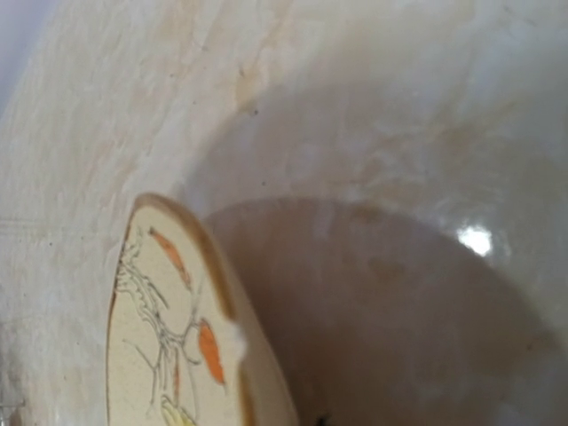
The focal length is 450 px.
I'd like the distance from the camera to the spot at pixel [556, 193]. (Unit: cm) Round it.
approximately 9 centimeters

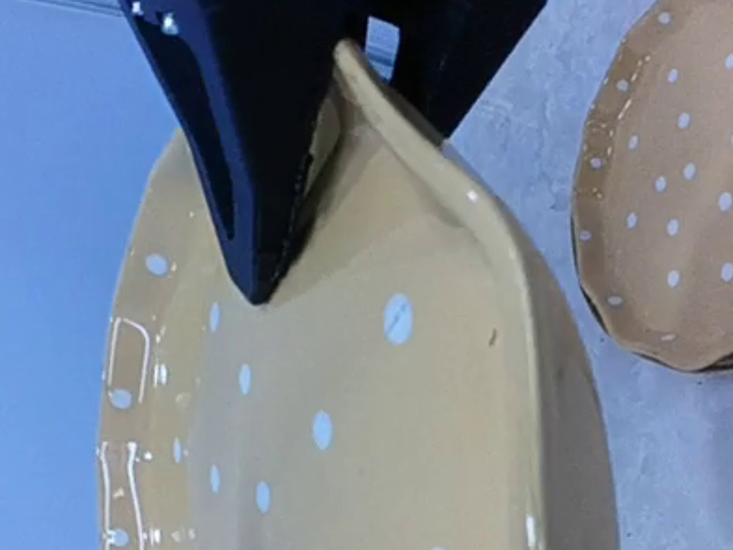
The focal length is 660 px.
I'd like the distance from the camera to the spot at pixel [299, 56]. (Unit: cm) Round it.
approximately 9 centimeters

